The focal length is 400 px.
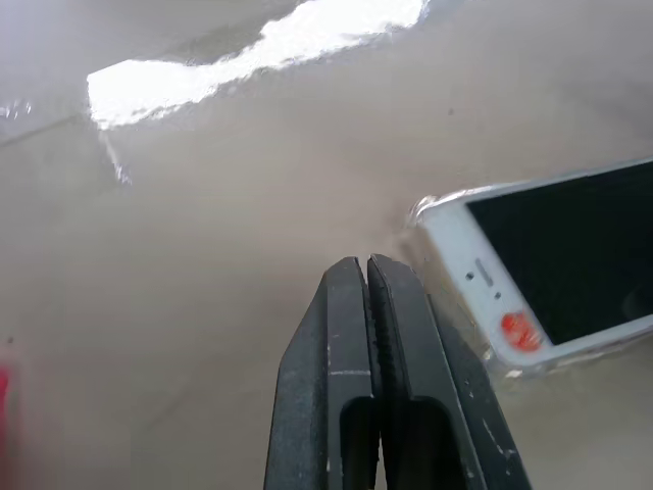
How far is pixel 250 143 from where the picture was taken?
5.97 inches

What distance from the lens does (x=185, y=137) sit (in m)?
0.151

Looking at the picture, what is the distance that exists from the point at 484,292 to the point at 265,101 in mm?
114

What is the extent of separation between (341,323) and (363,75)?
15.3 cm

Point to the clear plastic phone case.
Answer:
(435,209)

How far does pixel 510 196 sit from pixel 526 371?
0.063 m

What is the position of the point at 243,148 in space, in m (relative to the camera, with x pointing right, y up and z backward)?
(-0.031, 0.036, -0.150)

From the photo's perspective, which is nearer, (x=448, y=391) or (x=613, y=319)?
(x=448, y=391)

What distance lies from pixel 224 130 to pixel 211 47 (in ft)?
0.197

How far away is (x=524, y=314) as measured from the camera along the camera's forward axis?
0.117 meters

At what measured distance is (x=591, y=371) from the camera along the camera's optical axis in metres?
0.115

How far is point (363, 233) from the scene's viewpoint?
0.131 metres

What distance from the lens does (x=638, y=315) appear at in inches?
4.78

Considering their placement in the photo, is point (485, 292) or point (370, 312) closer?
point (370, 312)

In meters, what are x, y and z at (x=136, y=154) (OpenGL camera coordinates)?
(-0.069, 0.033, -0.144)

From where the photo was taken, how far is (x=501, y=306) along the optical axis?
11.8 cm

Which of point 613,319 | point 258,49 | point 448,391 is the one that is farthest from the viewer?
point 258,49

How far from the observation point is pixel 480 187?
0.494 ft
